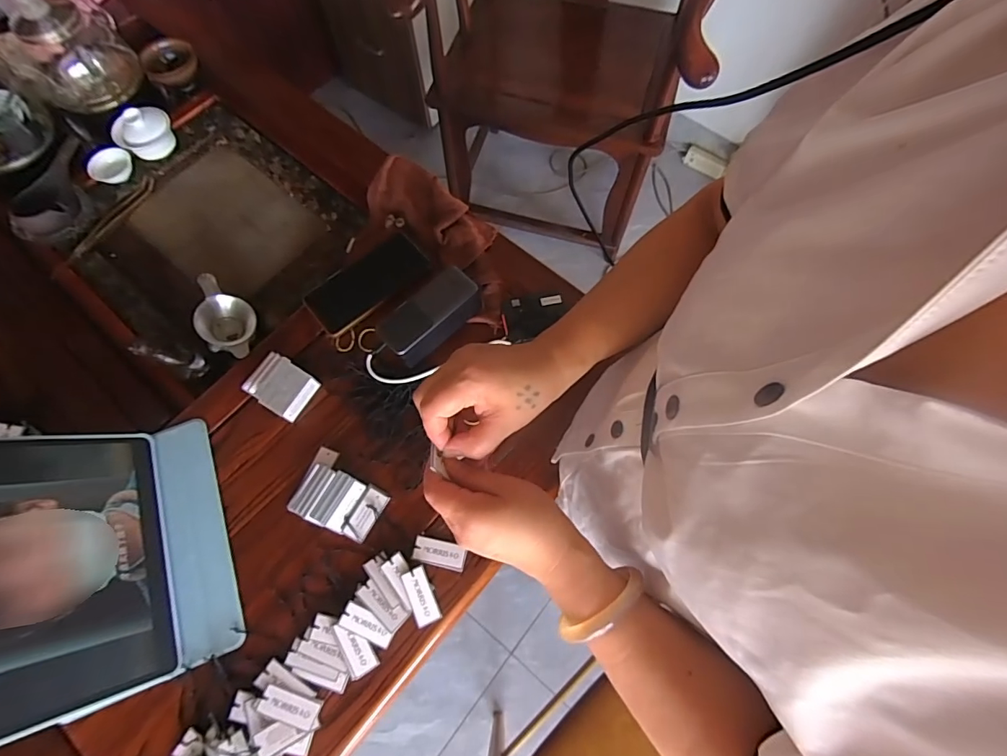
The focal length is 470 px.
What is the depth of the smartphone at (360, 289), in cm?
63.7
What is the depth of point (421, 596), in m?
0.499
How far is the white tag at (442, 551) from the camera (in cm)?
52.0
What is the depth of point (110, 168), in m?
0.756
